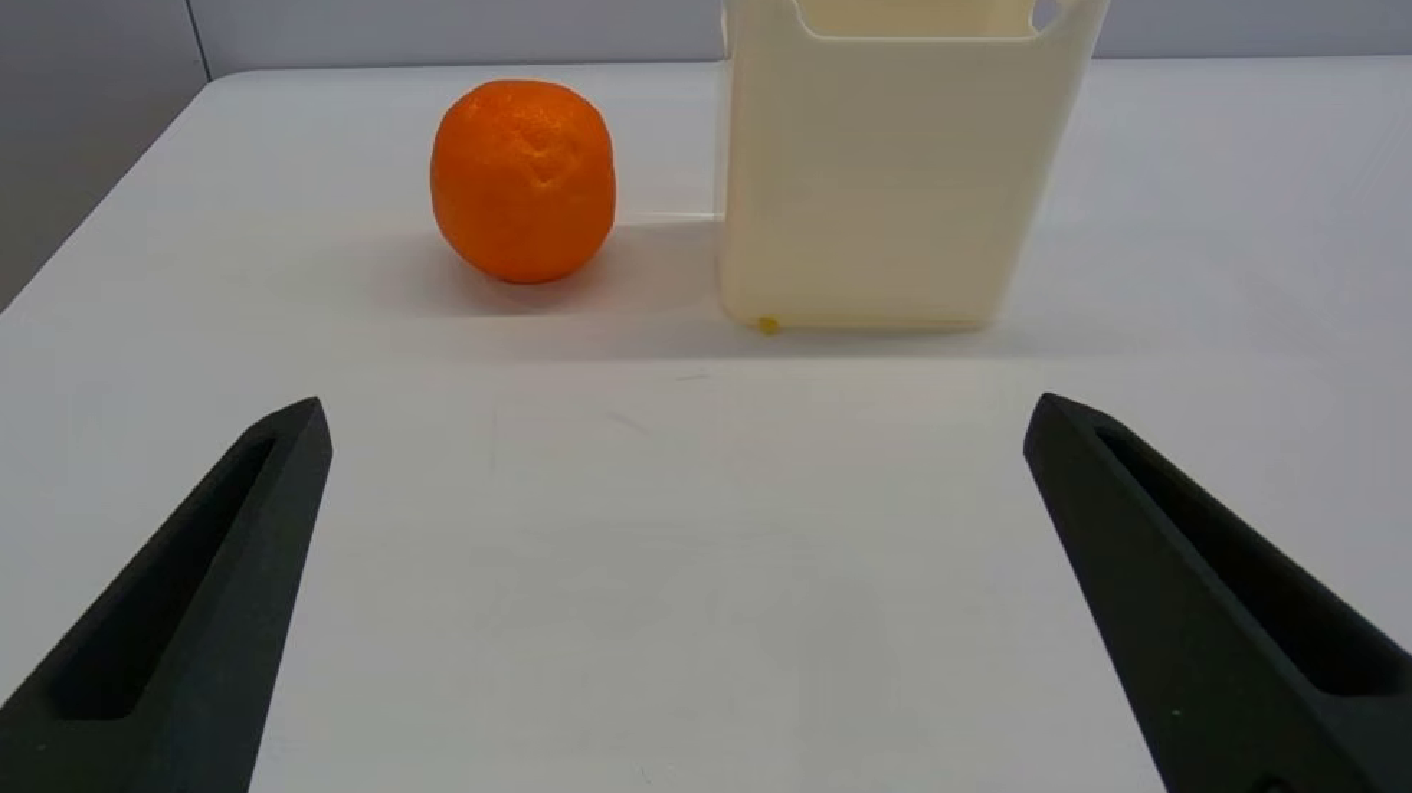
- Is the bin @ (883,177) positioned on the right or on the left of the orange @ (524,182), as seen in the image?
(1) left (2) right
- (2)
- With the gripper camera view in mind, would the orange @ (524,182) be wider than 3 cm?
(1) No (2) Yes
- (2)
